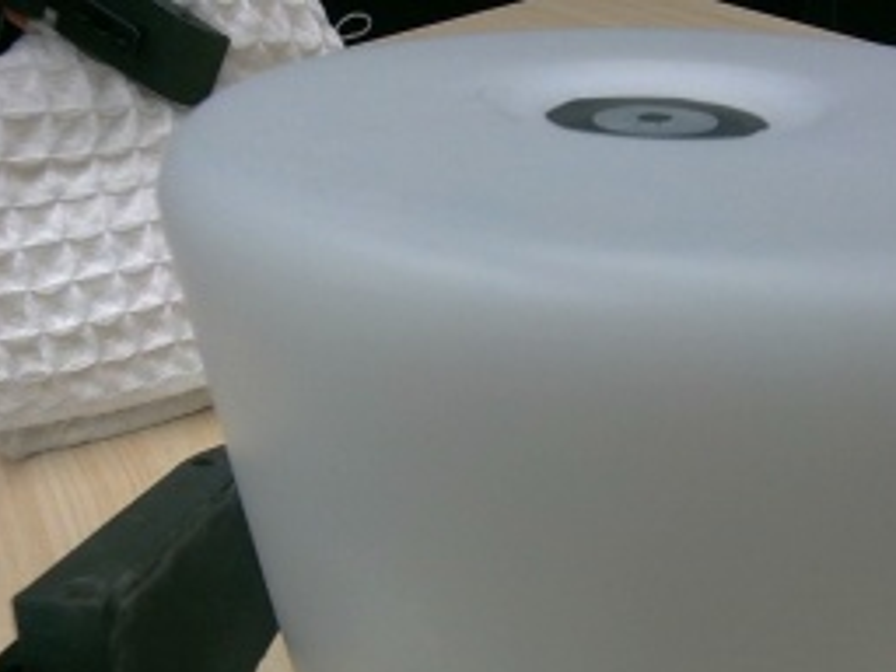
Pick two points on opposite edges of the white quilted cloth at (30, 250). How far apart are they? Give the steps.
Real size: about 10.6 cm
Edge pixels: (13, 49), (47, 446)
Size in the image = sqrt((47 - 13)^2 + (446 - 49)^2) = 398 px
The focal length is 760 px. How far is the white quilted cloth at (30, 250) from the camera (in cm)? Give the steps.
Distance = focal length * real size / size in the image = 760 * 10.6 / 398 = 20.2 cm
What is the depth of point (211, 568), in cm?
7.0
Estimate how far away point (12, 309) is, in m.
0.20
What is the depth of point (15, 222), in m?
0.20
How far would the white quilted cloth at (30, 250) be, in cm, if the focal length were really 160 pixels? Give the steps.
Distance = focal length * real size / size in the image = 160 * 10.6 / 398 = 4.3 cm
